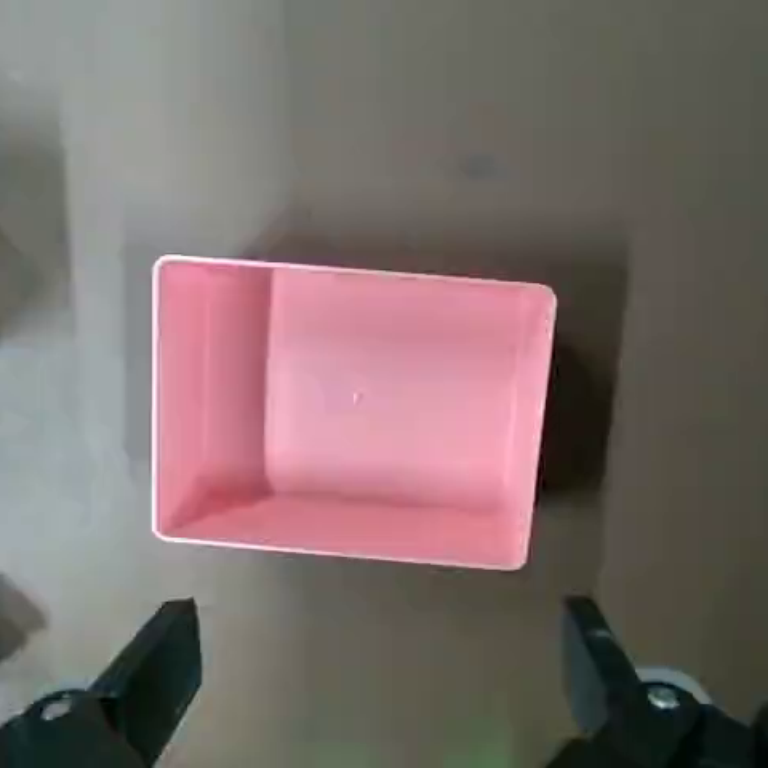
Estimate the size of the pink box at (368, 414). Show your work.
Physical size ≈ 32.2 cm
Endpoints: (154, 396), (541, 429)
Apparent size = √((541 - 154)² + (429 - 396)²) = 388 px
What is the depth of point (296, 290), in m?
0.59
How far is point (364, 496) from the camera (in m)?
0.62
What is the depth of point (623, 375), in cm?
59.8
